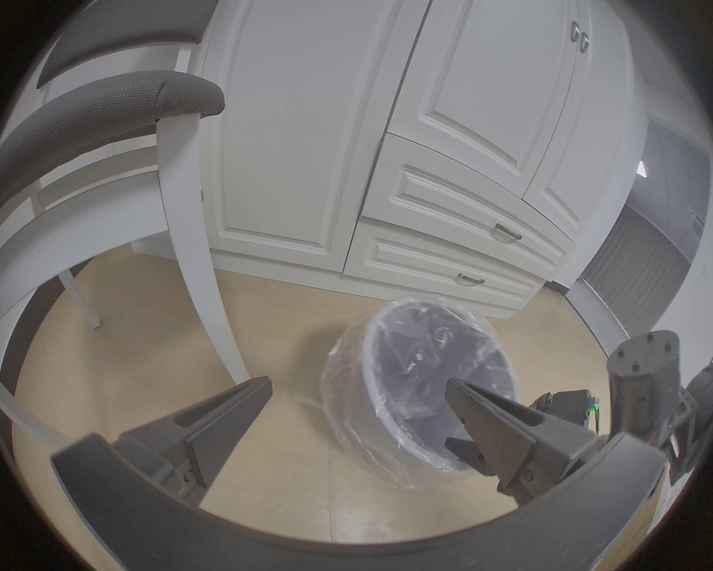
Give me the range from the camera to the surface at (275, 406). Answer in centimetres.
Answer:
approximately 31.9 centimetres
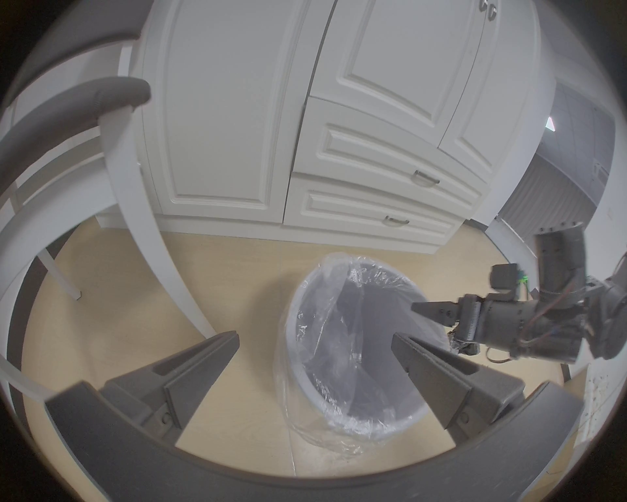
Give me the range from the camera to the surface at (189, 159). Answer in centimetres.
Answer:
approximately 33.9 centimetres
